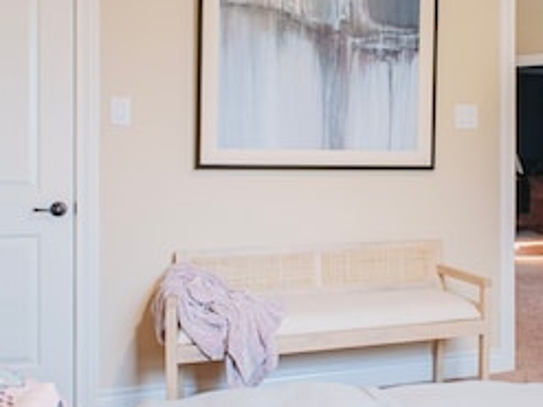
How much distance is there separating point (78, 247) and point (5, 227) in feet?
0.99

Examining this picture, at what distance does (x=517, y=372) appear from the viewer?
11.1 ft

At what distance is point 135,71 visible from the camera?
10.0ft

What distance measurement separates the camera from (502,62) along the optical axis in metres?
3.35

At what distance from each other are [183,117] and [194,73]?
0.21 meters

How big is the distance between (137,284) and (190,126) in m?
0.75

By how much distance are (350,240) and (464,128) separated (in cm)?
85

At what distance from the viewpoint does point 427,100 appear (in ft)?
10.7

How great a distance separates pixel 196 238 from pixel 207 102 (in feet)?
2.06

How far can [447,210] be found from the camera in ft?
11.0

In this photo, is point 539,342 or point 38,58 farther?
point 539,342

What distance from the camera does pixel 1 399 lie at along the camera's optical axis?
3.84 ft

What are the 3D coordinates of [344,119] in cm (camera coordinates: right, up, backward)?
(37, 41, -319)

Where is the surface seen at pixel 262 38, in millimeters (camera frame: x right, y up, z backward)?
(-24, 771, -3098)

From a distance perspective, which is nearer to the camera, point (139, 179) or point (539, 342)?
point (139, 179)

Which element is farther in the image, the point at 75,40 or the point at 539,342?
the point at 539,342

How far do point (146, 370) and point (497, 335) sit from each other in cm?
178

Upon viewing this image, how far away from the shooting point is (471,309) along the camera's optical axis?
2.97 m

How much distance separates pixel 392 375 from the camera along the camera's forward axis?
3.34 meters

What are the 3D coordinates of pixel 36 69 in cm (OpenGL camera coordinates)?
(-98, 58, -300)

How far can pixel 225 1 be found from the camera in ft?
10.0
